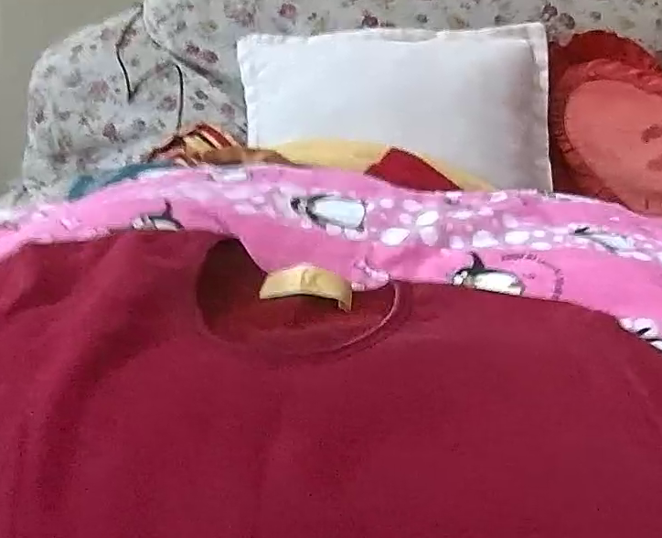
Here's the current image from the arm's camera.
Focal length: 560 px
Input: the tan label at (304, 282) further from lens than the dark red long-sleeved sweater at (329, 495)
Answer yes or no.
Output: yes
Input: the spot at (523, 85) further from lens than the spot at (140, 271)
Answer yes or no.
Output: yes
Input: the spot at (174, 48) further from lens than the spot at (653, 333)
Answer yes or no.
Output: yes
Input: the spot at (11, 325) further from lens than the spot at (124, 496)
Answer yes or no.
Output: yes
